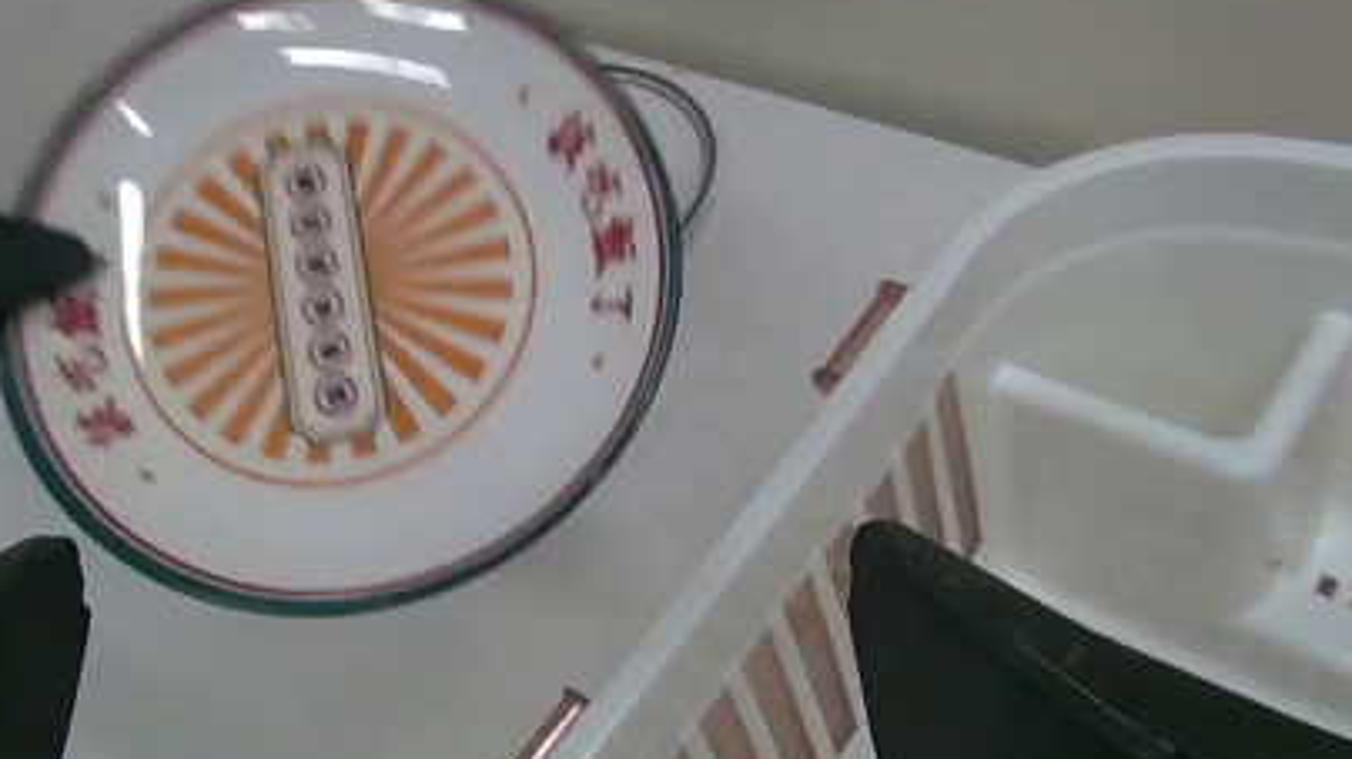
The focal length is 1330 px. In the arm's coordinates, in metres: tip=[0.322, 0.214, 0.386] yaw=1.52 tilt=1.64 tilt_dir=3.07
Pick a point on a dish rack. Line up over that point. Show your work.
Dish rack: at (1229, 392)
Spot straight below the gripper: below the image
Gap right in the image ~ 0.185 m
Gap up in the image ~ 0.214 m
Image right, in the arm's axes = (cos(yaw), sin(yaw)) = (cos(1.52), sin(1.52)) = (0.051, 0.999)
Image up, in the arm's axes = (-sin(yaw), cos(yaw)) = (-0.999, 0.051)
Move = gap right * image right + gap up * image up = 0.185 * (0.051, 0.999) + 0.214 * (-0.999, 0.051) = (-0.204, 0.196) m
New position = tip + move = (0.322, 0.214) + (-0.204, 0.196) = (0.118, 0.410) m
Length of the move = sqrt((-0.204)**2 + 0.196**2) = 0.283 m
Lined up before moving (within 0.02 m)? 0.283 >= 0.02, so no
